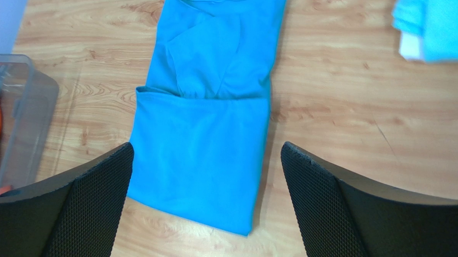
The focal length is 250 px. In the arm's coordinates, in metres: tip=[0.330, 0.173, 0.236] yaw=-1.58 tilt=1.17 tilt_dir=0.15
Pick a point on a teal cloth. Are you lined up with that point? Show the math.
Teal cloth: at (426, 7)
Where the gripper would land if lowered vertically: (266, 168)
Error right in the picture ≈ 0.202 m
Error up in the picture ≈ 0.175 m
Picture right, in the arm's axes = (cos(yaw), sin(yaw)) = (cos(-1.58), sin(-1.58)) = (-0.009, -1.000)
Picture up, in the arm's axes = (-sin(yaw), cos(yaw)) = (1.000, -0.009)
Move = error right · picture right + error up · picture up = 0.202 · (-0.009, -1.000) + 0.175 · (1.000, -0.009) = (0.173, -0.204) m
Goal = tip + move = (0.330, 0.173) + (0.173, -0.204) = (0.503, -0.031) m
Length of the move = √(0.173² + (-0.204)²) = 0.267 m
Lined up (within 0.02 m)? 0.267 ≥ 0.02, so no
